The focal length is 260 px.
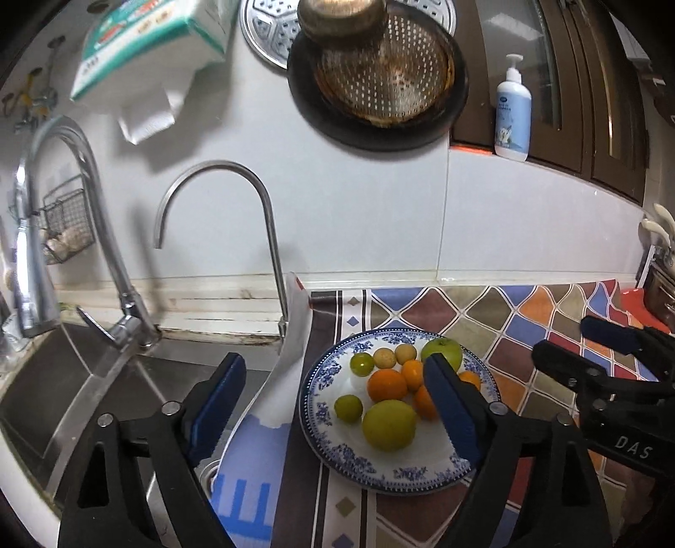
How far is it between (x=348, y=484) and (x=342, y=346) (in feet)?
0.57

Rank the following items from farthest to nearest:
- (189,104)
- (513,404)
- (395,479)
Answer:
(189,104) → (513,404) → (395,479)

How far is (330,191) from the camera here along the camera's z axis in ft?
1.10

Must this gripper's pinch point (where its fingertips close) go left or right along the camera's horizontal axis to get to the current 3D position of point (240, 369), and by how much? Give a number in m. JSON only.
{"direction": "left", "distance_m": 0.042}

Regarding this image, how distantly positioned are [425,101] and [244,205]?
11.07 inches

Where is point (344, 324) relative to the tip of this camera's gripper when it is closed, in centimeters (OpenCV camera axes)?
(1.4, 2.2, 24.6)

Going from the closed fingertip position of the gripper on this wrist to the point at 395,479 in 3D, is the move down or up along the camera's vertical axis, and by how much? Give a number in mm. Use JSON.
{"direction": "down", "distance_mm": 130}

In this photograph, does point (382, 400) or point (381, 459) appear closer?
point (381, 459)

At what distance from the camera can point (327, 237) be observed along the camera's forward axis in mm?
369

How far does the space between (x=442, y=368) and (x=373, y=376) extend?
0.532 feet

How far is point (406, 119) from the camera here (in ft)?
0.81

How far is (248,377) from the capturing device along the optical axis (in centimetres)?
32.1

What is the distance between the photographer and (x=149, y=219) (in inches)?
14.03

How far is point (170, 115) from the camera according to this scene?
0.735 ft

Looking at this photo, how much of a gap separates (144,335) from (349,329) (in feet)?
1.15

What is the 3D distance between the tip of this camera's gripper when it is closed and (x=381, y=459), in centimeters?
14.4

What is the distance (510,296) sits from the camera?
1.192 ft

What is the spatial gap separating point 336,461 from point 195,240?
1.221 ft

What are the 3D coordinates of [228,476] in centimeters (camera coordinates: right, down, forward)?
(-10.4, 18.6, 18.8)

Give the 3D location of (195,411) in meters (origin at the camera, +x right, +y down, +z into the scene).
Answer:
(-0.046, 0.042, 0.070)

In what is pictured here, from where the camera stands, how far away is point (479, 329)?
348 mm

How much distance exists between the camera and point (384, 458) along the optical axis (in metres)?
0.20

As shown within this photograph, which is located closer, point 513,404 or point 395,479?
point 395,479

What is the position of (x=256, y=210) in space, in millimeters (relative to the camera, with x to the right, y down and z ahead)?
(-113, -109, 350)

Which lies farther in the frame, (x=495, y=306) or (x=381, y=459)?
(x=495, y=306)

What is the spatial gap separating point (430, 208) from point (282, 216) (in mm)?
211

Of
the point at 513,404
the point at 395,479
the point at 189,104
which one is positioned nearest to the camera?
the point at 395,479
